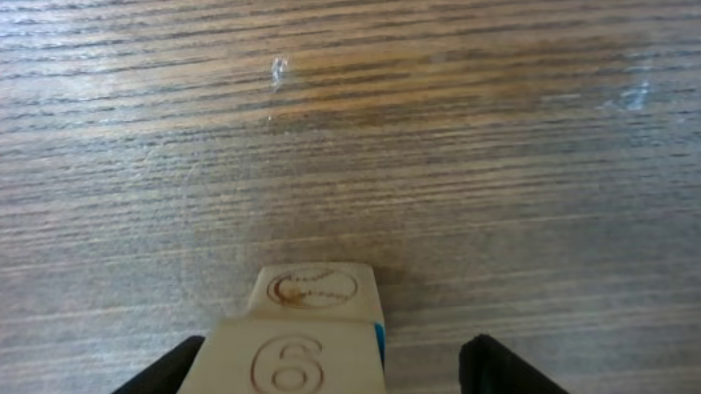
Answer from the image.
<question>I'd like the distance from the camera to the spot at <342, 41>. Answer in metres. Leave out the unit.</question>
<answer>0.100</answer>
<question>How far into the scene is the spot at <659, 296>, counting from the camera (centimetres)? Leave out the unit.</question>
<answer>11.7</answer>
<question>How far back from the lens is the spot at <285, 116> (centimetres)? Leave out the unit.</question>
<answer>10.4</answer>
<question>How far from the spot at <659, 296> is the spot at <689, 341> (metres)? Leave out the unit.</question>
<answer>0.018</answer>
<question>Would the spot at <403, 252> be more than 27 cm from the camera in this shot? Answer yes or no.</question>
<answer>No</answer>
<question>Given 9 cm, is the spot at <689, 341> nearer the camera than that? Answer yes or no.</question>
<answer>No</answer>
